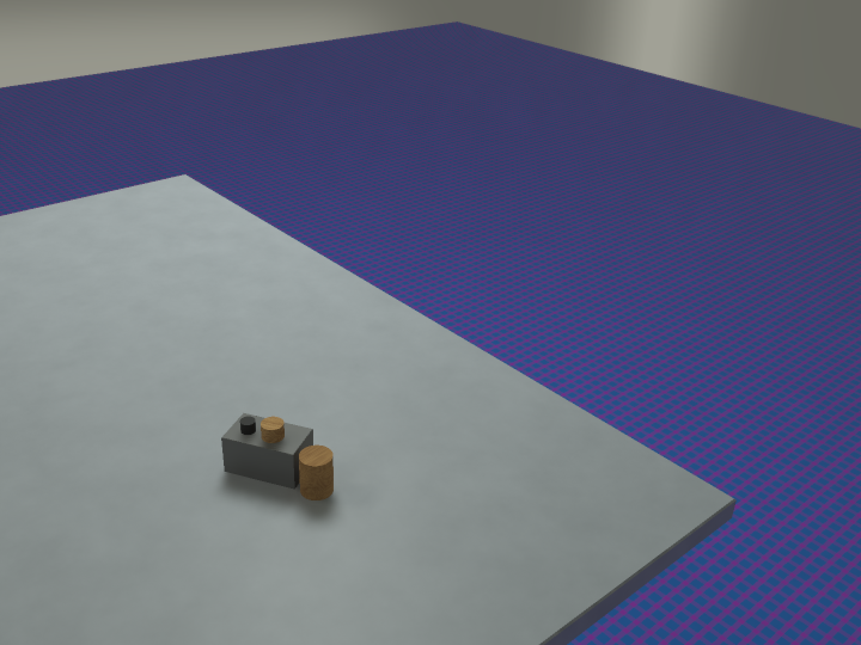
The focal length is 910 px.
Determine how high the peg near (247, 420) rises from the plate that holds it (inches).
0.5 inches
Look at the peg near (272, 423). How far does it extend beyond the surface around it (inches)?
0.7 inches
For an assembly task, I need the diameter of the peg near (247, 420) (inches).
0.7 inches
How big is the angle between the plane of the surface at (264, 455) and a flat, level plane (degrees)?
89 deg
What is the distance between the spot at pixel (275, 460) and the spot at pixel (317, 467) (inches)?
2.2 inches
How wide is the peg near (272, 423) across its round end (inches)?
1.0 inches
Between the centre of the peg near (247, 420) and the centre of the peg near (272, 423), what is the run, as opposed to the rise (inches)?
1.2 inches
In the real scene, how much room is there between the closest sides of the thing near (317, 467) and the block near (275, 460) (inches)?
0.2 inches
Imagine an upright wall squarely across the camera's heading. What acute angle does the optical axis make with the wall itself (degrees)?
60 deg
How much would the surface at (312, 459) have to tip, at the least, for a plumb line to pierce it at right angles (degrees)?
1 deg
